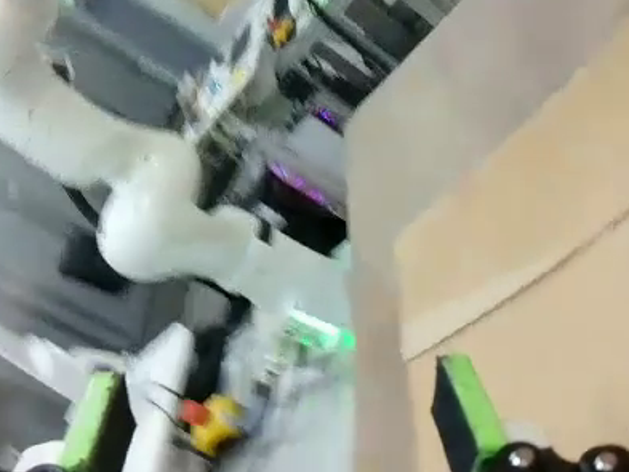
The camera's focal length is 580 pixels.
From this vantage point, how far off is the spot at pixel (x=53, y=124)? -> I'd say 67.2 cm.
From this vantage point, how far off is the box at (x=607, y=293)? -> I'd say 25.7 cm.
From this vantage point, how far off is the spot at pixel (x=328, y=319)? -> I'd say 83.2 cm.
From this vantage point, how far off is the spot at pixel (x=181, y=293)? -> I'd say 413.9 cm.
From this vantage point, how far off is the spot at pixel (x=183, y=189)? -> I'd say 75.5 cm.
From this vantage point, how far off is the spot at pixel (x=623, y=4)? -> I'd say 47.5 cm.
